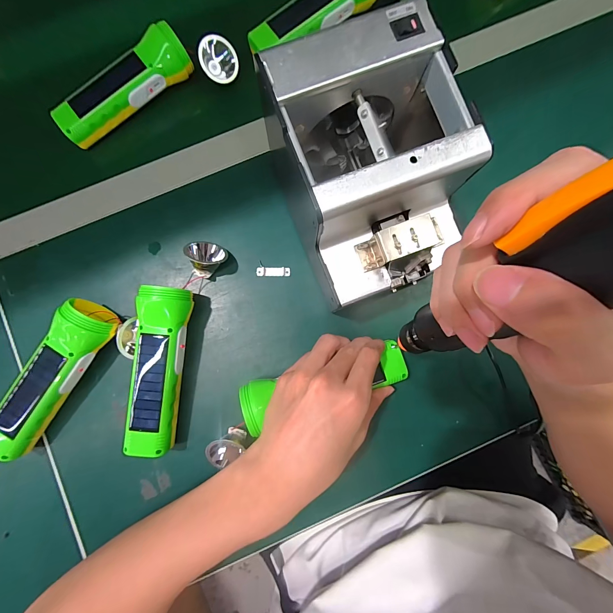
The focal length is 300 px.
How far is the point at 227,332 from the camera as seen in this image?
32.7 centimetres

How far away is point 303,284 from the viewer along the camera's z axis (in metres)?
0.33

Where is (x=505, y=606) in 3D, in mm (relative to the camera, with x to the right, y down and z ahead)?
(172, 259, 255)

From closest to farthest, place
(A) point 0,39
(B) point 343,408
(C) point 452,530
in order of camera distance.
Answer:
1. (B) point 343,408
2. (C) point 452,530
3. (A) point 0,39

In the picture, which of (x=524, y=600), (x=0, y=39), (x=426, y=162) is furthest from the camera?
(x=0, y=39)

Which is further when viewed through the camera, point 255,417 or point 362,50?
point 255,417

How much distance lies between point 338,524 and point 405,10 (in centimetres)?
51.9

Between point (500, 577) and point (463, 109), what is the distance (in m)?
0.40

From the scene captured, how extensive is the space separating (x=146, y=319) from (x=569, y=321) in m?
0.31

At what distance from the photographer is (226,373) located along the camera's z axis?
32.2cm

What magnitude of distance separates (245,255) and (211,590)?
1191mm

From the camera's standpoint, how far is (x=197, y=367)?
320 mm

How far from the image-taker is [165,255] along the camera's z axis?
335 mm

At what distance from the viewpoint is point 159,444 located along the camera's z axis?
0.28 meters

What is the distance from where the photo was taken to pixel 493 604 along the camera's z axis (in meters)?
0.26

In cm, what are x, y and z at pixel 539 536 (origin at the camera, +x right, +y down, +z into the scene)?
(28.9, 28.6, 36.7)

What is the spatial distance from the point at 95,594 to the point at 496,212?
0.36 metres

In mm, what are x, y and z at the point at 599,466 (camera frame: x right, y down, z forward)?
(234, 128, 236)

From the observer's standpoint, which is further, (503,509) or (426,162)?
(503,509)

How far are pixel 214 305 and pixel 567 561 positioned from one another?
42.1 centimetres

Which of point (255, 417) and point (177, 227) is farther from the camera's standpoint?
point (177, 227)

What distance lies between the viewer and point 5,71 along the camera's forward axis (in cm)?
82.8

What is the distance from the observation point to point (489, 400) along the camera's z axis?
1.026ft
